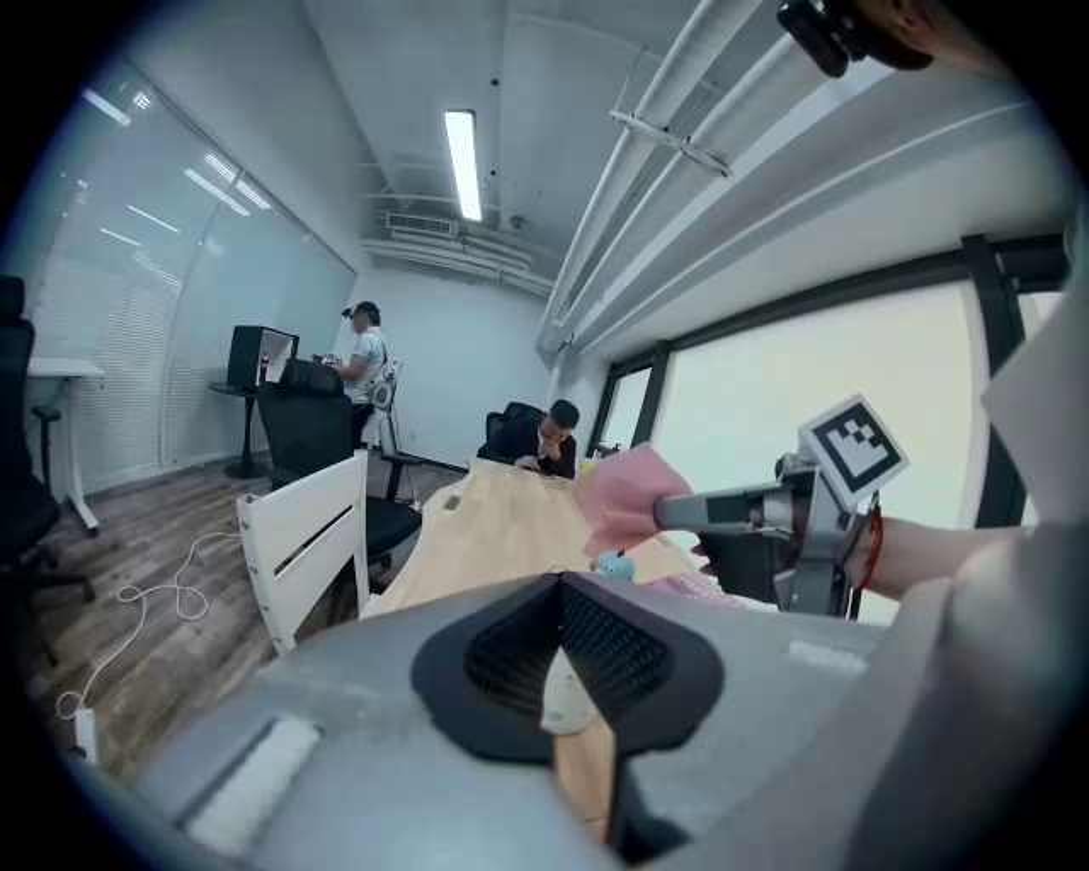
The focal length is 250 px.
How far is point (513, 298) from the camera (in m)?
3.40
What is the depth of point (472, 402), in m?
3.45
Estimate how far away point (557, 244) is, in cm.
267.1
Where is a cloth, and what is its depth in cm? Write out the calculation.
Position in the image: (618, 494)
Opposite edges: (590, 526), (669, 467)
Size in the image = sqrt((669 - 590)^2 + (526 - 467)^2) = 99 px
Real size ≈ 9.7 cm
Depth = focal length * real size / size in the image = 250 * 9.7 / 99 = 24.5 cm
